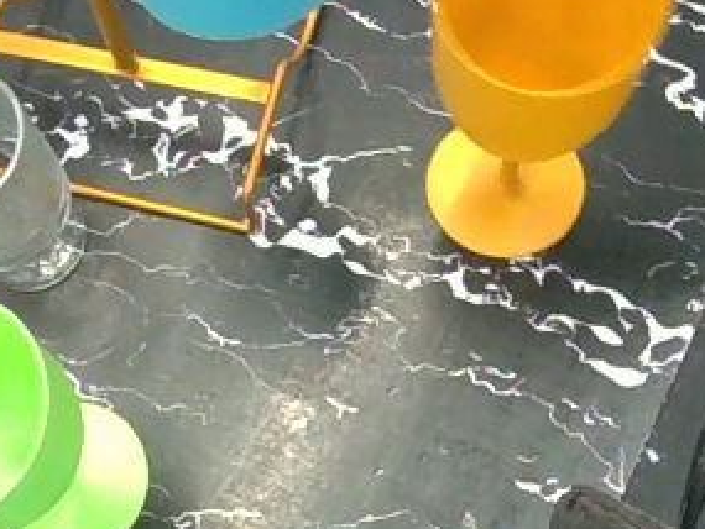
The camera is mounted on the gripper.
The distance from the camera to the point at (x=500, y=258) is 52 centimeters.
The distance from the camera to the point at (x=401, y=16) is 57 centimeters.
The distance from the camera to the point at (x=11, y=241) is 46 centimeters.
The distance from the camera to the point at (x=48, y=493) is 36 centimeters.
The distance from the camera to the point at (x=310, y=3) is 36 centimeters.
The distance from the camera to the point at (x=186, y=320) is 52 centimeters.
